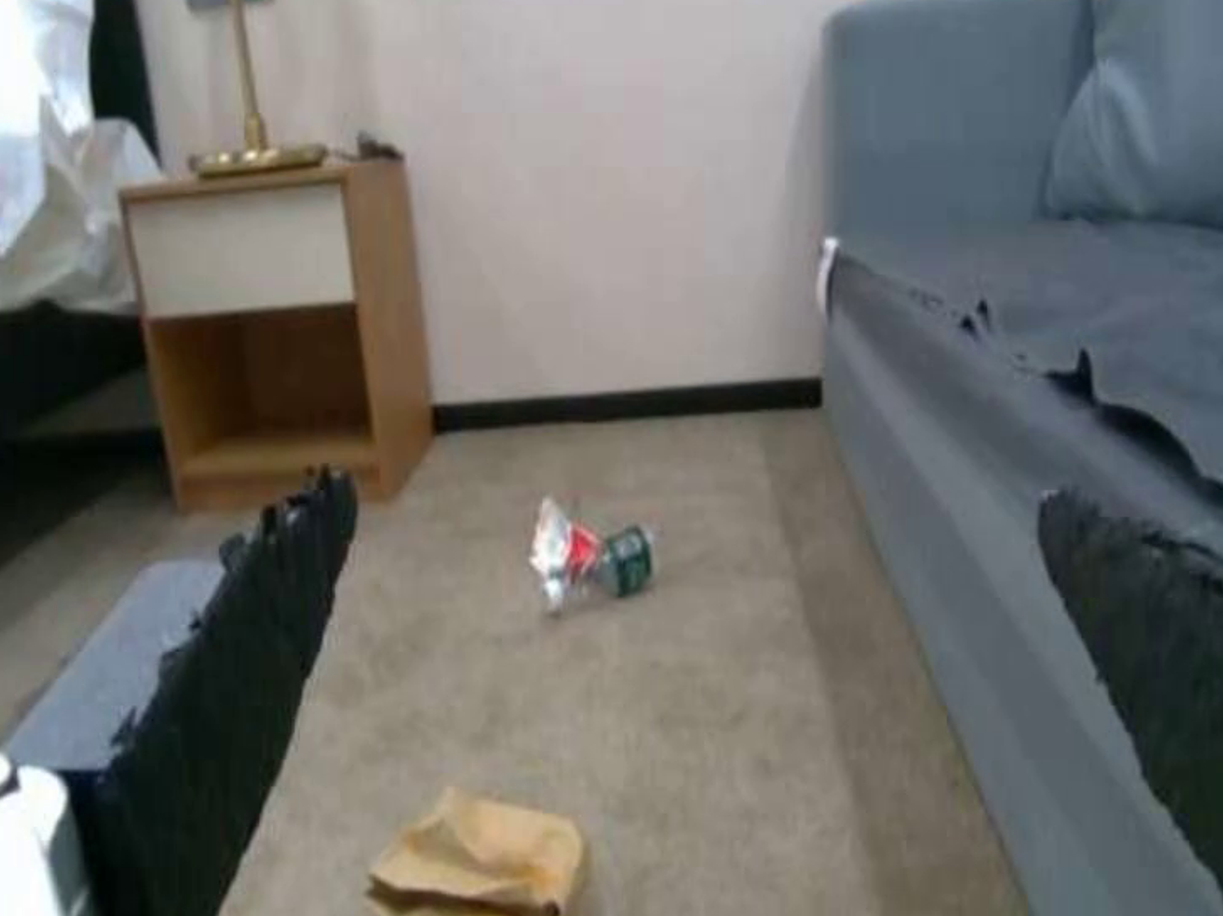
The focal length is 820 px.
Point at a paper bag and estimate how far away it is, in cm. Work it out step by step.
Pixel: (480, 884)
Edge pixels: (381, 857), (578, 908)
Apparent span = √((578 - 381)² + (908 - 857)²) = 203 px
Actual span ≈ 17.2 cm
Depth = focal length · actual span / apparent span = 820 · 17.2 / 203 = 69.5 cm
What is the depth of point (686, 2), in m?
1.562
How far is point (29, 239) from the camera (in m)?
1.145
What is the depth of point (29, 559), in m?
1.389
